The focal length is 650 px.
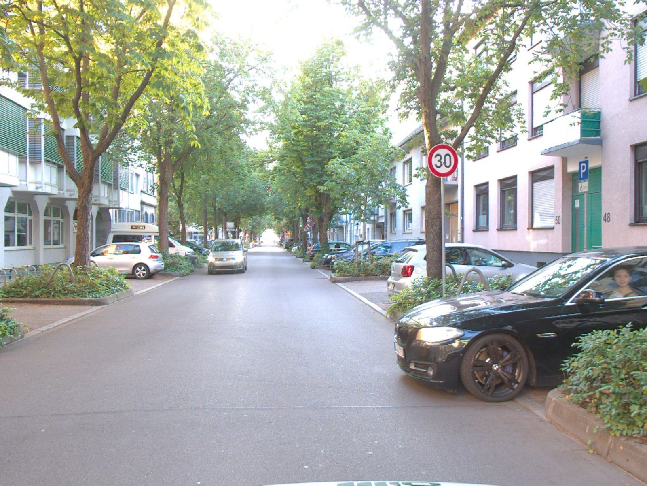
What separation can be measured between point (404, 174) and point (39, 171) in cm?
2483

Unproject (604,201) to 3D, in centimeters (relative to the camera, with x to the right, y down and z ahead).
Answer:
(772, -107, 1756)

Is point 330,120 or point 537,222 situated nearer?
point 537,222

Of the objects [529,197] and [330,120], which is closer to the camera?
[529,197]

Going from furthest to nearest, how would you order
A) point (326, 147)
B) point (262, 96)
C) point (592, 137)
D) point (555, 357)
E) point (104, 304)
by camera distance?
point (326, 147)
point (262, 96)
point (592, 137)
point (104, 304)
point (555, 357)

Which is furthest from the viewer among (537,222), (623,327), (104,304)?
(537,222)

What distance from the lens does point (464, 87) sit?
14.2 metres

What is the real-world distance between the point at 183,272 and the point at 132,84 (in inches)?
484

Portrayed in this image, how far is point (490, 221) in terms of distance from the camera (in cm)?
2720

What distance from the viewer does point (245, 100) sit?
30.2 metres

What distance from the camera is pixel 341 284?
24005 millimetres

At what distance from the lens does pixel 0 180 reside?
2364 centimetres

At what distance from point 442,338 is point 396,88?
817cm

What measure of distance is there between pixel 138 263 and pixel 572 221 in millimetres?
17444

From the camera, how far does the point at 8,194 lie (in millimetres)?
27432

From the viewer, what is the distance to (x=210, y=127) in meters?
30.1

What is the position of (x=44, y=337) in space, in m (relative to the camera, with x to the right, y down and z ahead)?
(-4.78, 1.54, 11.45)

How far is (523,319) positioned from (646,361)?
5.65 ft

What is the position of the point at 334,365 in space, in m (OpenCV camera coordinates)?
(0.14, 1.46, 8.22)

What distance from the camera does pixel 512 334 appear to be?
6.69 metres

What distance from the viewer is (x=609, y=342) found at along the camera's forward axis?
17.4 feet

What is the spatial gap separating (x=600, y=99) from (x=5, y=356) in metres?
16.7
